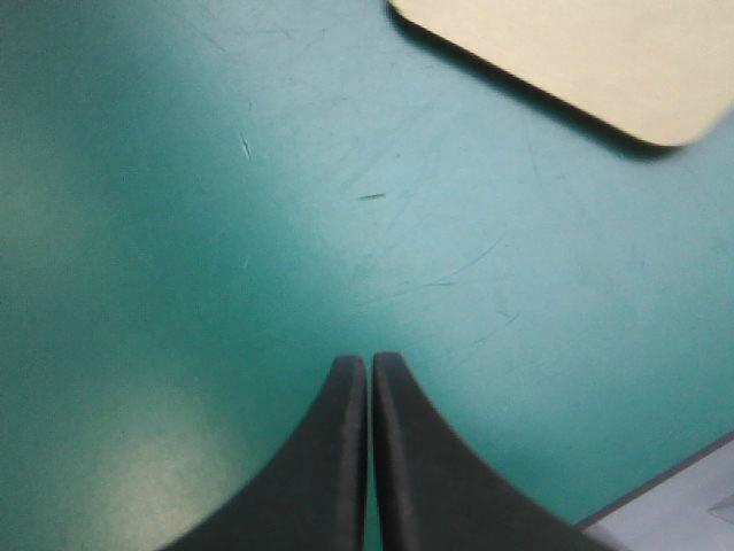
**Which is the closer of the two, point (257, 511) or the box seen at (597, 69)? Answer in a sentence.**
Of point (257, 511) and the box seen at (597, 69), the lower depth value goes to point (257, 511).

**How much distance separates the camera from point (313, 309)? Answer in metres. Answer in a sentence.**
Point (313, 309) is at a depth of 0.21 m.

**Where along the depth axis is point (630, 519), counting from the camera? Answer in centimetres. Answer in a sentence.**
The range from the camera to point (630, 519) is 20 cm.

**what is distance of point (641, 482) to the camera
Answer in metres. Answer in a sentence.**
Looking through the camera, point (641, 482) is about 0.20 m away.

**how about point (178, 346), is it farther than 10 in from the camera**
no

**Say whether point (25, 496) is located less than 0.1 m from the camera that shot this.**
no

